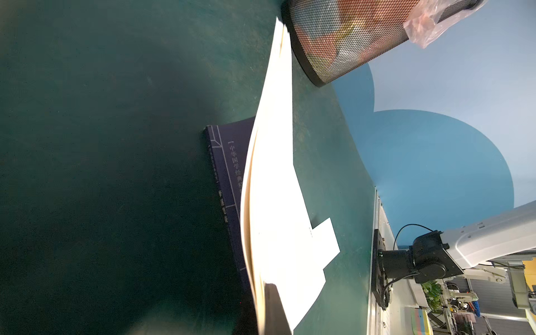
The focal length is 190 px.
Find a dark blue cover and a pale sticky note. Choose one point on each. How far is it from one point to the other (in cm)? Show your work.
Dark blue cover: at (226, 163), depth ≈ 14.5 cm
Pale sticky note: at (324, 240), depth ≈ 27.7 cm
Offset in the image plane ≈ 15.4 cm
Depth offset = 27.7 − 14.5 = 13.2 cm
Distance = √(offset in the image plane² + depth offset²) = √(15.4² + 13.2²) = 20.3 cm
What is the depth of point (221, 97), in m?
0.182
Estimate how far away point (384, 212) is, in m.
0.695
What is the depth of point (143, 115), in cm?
12.4
